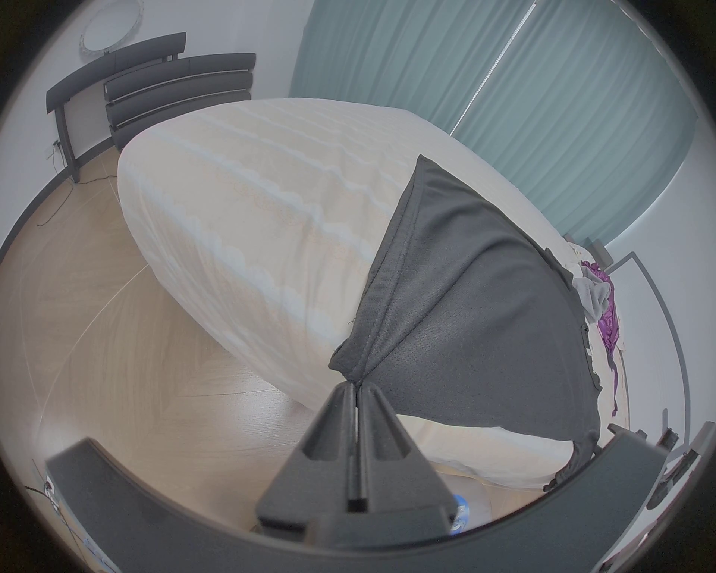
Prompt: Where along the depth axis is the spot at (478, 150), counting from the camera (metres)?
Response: The camera is 1.152 meters from the spot at (478, 150).

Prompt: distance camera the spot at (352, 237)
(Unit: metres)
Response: Estimated at 0.168 meters.

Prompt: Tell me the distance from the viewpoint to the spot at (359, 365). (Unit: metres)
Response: Somewhere near 0.115 meters.

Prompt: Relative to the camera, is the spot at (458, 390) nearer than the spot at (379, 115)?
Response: yes

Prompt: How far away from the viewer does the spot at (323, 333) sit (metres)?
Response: The spot at (323, 333) sits about 0.133 meters away.

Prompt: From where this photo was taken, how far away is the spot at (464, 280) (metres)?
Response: Maybe 0.189 meters.

